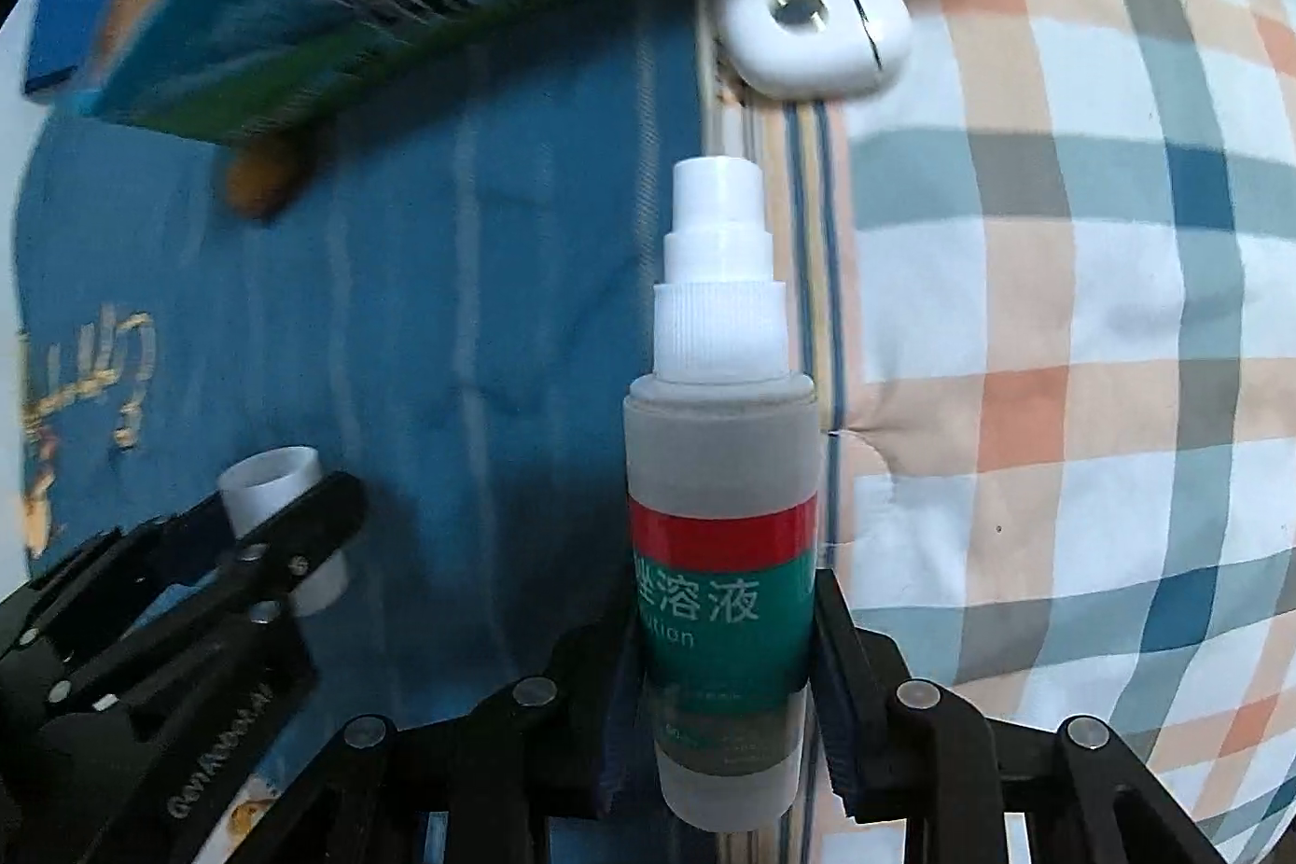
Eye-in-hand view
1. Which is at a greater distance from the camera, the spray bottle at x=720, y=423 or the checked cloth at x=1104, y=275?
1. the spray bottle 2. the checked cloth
2
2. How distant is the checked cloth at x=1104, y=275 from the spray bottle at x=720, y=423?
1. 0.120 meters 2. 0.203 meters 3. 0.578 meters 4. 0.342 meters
1
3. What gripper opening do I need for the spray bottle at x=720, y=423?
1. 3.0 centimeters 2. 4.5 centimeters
1
